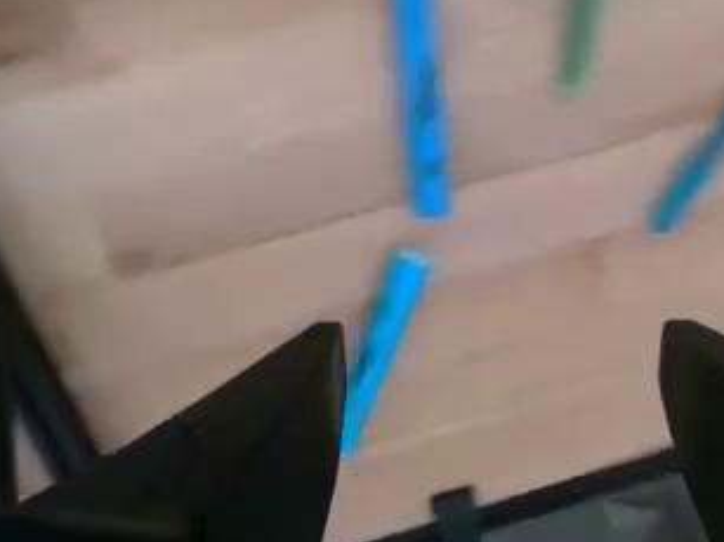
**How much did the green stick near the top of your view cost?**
I can't tell its price from a photo.

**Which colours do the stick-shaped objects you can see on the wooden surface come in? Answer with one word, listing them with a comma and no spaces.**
blue,green

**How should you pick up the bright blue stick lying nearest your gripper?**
Line the jaws up across its narrow width and close them gently around its middle.

**From this vantage point, how far off is the surface at (328, 123)? Report lengths in mm.**
350 millimetres

**please estimate depth for the blue markers at pixel (420, 116)
Report lengths in mm.**
344 millimetres

